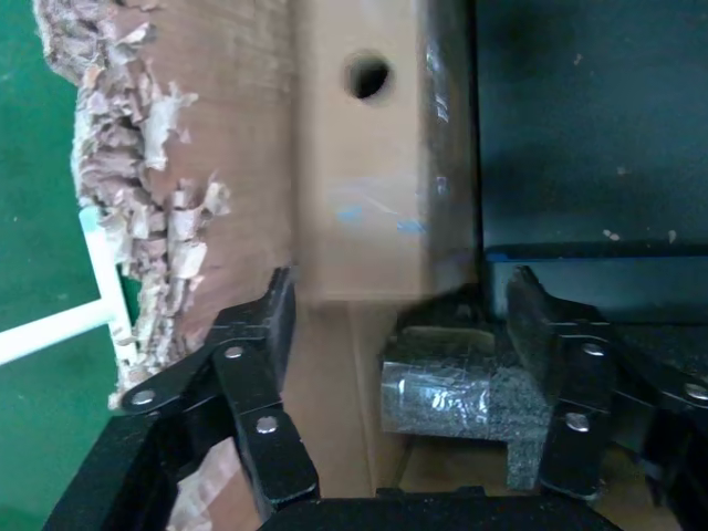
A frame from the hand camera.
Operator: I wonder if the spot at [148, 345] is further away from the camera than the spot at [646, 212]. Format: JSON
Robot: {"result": false}
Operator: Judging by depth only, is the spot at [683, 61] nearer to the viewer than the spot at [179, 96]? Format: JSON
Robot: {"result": false}
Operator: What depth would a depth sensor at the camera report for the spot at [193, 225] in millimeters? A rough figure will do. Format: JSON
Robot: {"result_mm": 121}
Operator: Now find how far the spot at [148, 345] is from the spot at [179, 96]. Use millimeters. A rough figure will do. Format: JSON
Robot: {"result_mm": 61}
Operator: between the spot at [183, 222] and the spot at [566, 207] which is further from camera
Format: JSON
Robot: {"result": "spot at [566, 207]"}
